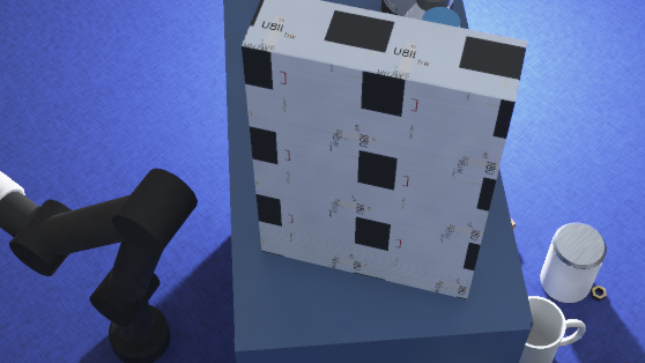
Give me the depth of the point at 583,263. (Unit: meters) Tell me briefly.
The camera is separated from the point at 583,263 by 1.41 m.

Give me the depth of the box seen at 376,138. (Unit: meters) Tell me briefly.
The camera is separated from the box seen at 376,138 by 0.76 m.

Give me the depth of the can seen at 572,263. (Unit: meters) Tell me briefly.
The camera is separated from the can seen at 572,263 by 1.41 m.

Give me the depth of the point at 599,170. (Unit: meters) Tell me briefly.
The camera is separated from the point at 599,170 by 1.62 m.

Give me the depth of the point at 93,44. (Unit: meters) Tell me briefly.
The camera is separated from the point at 93,44 by 1.77 m.

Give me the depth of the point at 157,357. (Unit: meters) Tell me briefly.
The camera is separated from the point at 157,357 by 1.44 m.

